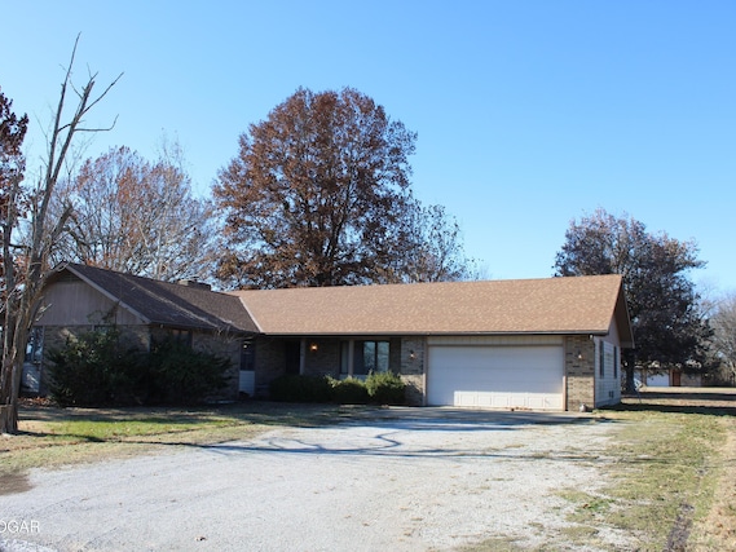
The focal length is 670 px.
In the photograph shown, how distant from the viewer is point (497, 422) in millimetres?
17057

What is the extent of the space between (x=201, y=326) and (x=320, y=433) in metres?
9.22

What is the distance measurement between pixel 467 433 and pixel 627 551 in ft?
29.1

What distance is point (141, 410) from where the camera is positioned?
17855 mm

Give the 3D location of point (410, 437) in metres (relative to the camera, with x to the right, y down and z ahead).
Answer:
(0.85, 3.24, 13.42)

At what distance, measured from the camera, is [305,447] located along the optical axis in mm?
11656

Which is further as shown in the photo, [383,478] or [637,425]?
[637,425]

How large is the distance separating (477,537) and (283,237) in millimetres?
33857

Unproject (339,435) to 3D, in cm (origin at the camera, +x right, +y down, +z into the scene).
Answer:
(-58, 324, 1361)

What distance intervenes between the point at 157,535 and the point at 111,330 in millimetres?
14796

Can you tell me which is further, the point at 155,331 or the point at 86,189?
the point at 86,189

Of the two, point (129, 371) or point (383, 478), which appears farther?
point (129, 371)

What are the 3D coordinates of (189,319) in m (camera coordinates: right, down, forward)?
(-5.87, 1.44, 21.91)

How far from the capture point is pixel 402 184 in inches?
1655

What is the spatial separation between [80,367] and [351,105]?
26781 mm

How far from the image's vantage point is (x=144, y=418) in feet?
51.9

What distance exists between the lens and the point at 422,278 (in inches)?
1683

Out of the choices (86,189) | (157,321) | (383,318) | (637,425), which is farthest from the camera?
(86,189)

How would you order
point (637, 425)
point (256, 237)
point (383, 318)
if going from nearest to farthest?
point (637, 425) < point (383, 318) < point (256, 237)

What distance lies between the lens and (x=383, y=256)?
40521 millimetres

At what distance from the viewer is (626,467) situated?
9.81 meters

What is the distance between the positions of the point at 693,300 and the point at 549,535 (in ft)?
133

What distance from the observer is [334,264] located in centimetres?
3894
